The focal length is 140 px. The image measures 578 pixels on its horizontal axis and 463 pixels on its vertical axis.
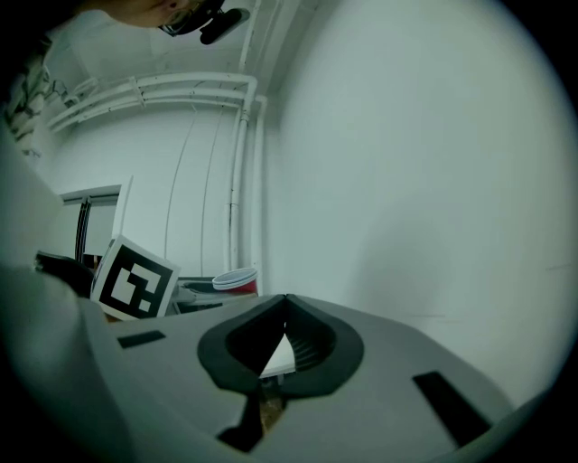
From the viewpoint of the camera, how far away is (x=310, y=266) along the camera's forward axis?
0.782 m

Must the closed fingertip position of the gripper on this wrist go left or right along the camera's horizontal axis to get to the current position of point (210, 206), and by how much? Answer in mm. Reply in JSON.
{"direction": "left", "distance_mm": 634}

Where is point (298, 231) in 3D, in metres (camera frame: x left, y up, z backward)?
(-0.073, -0.013, -0.937)

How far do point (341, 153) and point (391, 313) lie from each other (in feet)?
2.086

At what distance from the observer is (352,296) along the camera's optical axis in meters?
0.477

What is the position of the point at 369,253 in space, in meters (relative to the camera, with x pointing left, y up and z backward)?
(-0.276, -0.080, -0.421)

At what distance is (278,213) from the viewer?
1255 mm

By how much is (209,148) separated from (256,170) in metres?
0.538

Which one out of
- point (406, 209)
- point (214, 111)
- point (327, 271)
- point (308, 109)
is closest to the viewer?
point (406, 209)

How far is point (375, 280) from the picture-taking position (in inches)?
15.48

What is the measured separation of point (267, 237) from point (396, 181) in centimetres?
101.4

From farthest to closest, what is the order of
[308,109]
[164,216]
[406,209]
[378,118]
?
[164,216]
[308,109]
[378,118]
[406,209]

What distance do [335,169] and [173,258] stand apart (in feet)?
4.107

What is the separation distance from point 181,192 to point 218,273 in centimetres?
75.4

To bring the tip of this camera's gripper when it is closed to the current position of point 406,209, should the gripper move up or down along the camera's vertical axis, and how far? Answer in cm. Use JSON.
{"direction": "up", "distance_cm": 10.9}

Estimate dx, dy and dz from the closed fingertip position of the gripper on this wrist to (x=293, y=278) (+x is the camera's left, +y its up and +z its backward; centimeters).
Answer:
(-5.3, -30.6, -89.1)

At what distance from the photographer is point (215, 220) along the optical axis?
105.0 centimetres

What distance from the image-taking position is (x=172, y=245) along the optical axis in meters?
0.896

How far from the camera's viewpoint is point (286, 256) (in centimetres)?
113.4

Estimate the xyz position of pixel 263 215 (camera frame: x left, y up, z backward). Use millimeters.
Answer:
(219, 128, -1210)

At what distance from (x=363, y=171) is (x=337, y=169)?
0.509 ft

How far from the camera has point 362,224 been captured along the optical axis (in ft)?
1.486

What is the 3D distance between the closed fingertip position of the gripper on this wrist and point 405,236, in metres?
0.387

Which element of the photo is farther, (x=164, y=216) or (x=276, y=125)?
(x=276, y=125)

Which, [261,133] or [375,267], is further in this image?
[261,133]

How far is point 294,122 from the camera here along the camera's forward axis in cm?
99.6

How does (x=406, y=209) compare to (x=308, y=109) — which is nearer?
(x=406, y=209)
